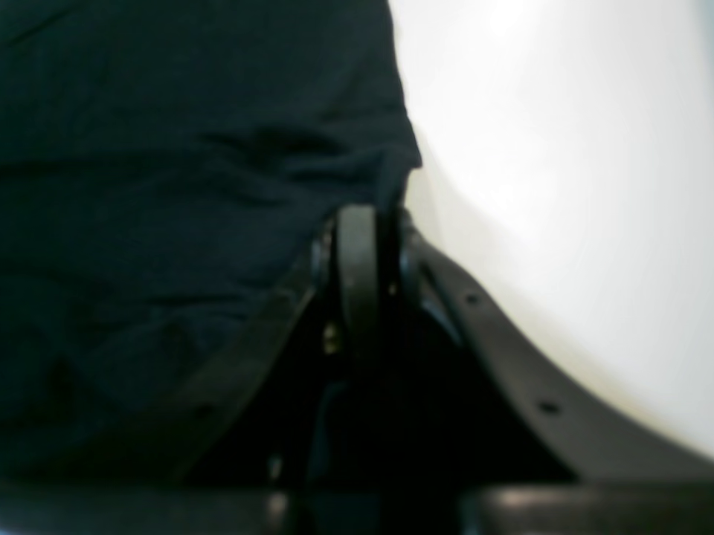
distance camera the spot at column 13, row 310 Maybe 5.4 inches.
In three-dimensional space, how far apart are the spot at column 190, row 41 and the spot at column 7, row 371? Roughly 5.1 inches in a straight line.
How much further away from here is the spot at column 190, row 41 than the spot at column 7, row 371? Around 1.0 inches deeper.
Along the viewing direction, how far away is the spot at column 253, row 240? Estimated at 5.2 inches.
Straight-line distance, the spot at column 583, row 195 to the spot at column 253, row 240? Roughly 4.5 inches.
What depth does the camera see the spot at column 583, row 195 at? Looks like 5.5 inches.
